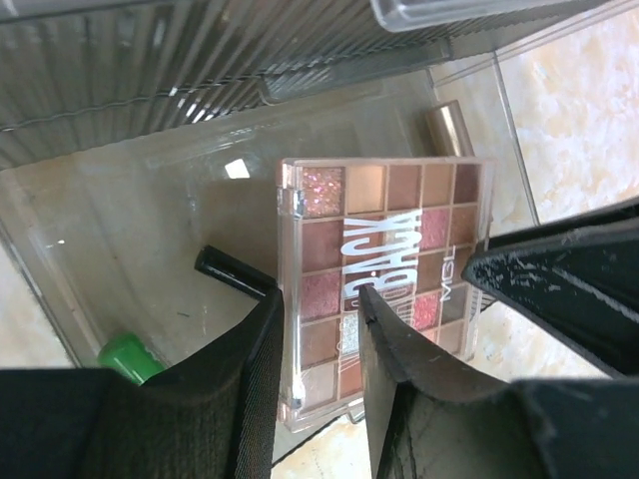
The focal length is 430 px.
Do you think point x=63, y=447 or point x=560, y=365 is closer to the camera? point x=63, y=447
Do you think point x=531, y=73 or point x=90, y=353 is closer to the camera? point x=90, y=353
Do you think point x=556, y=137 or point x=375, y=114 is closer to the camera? point x=375, y=114
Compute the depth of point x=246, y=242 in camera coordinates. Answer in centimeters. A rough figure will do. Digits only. 22
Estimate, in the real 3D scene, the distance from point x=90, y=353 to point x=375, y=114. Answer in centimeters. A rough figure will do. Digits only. 20
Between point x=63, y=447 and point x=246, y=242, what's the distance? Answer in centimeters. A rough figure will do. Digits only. 19
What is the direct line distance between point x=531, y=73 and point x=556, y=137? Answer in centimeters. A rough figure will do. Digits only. 5
